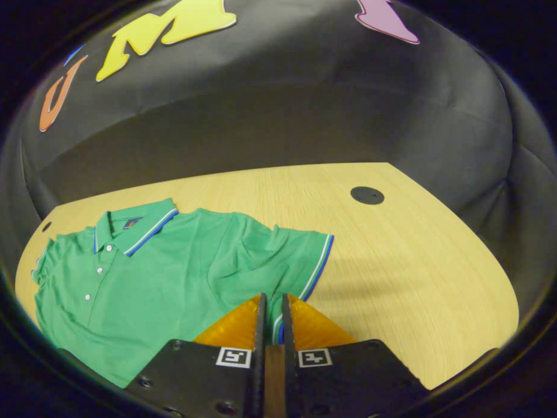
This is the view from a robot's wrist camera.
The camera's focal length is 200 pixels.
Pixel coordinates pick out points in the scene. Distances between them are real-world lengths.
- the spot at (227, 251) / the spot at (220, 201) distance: 0.126m.
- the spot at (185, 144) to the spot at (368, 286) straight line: 0.395m.
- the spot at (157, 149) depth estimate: 0.322m.
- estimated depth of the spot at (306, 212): 0.262m.
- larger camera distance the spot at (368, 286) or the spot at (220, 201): The spot at (220, 201).
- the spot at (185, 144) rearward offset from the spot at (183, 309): 0.194m.
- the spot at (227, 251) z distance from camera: 0.201m.
